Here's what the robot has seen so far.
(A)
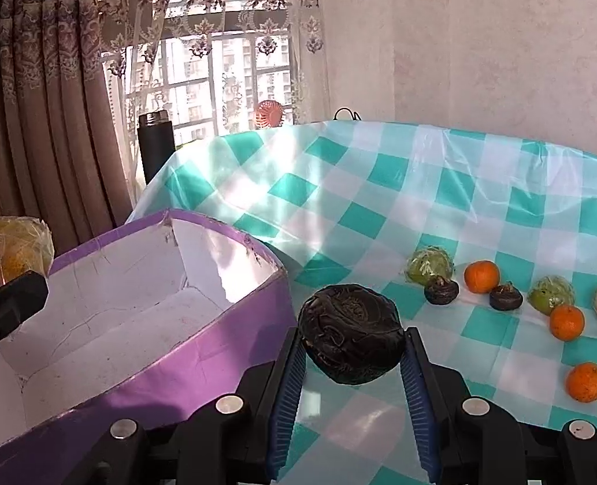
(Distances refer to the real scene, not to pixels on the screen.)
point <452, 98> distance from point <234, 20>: 78.2 centimetres.
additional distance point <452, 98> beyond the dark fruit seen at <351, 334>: 87.3 centimetres.
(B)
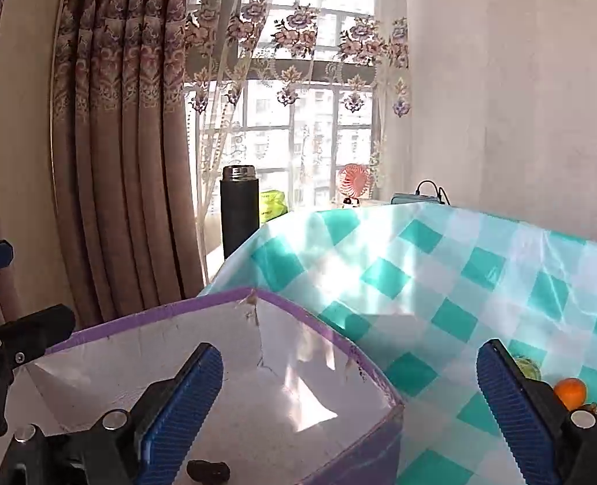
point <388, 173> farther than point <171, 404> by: 122.0 centimetres.
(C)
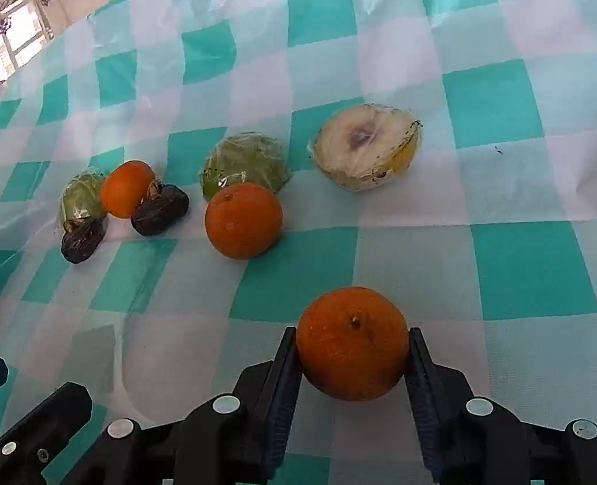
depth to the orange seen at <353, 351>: 9.6 centimetres.
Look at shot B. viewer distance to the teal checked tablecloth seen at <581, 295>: 37.9 centimetres.
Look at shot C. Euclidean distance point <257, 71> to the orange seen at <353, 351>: 25.1 centimetres.
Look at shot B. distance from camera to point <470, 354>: 40.0 centimetres.
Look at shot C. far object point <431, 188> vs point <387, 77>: Point <387, 77>.
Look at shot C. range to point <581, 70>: 15.0 centimetres.
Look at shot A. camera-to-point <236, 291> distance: 38.3 centimetres.
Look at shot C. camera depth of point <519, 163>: 17.0 centimetres.
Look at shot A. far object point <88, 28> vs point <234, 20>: Point <234, 20>.
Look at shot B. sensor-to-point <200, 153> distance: 101.4 centimetres.
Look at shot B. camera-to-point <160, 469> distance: 7.3 centimetres.
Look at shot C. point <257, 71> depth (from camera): 27.2 centimetres.
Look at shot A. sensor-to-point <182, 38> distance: 99.4 centimetres.
